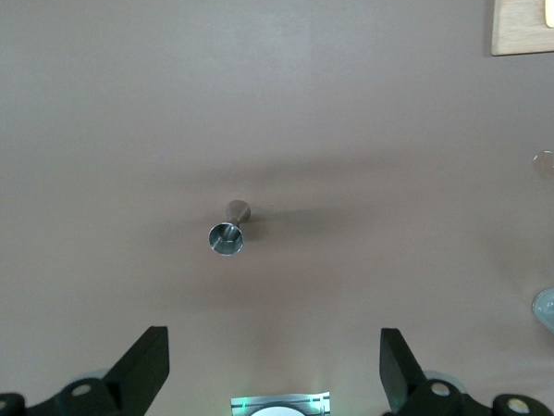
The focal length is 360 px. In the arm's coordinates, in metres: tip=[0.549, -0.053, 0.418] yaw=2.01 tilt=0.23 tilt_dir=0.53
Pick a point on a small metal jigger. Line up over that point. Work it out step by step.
Small metal jigger: pixel (225, 234)
Spot straight below the gripper: (286, 153)
Offset right in the image ~ -0.084 m
Offset up in the image ~ -0.088 m
Image right, in the arm's axes = (cos(yaw), sin(yaw)) = (cos(2.01), sin(2.01)) = (-0.425, 0.905)
Image up, in the arm's axes = (-sin(yaw), cos(yaw)) = (-0.905, -0.425)
Move = offset right * image right + offset up * image up = -0.084 * (-0.425, 0.905) + (-0.088) * (-0.905, -0.425) = (0.115, -0.039) m
Target = tip + move = (0.549, -0.053) + (0.115, -0.039) = (0.664, -0.092) m
Distance to move = sqrt(0.115**2 + (-0.039)**2) = 0.121 m
Already lined up (within 0.02 m)? 0.121 >= 0.02, so no
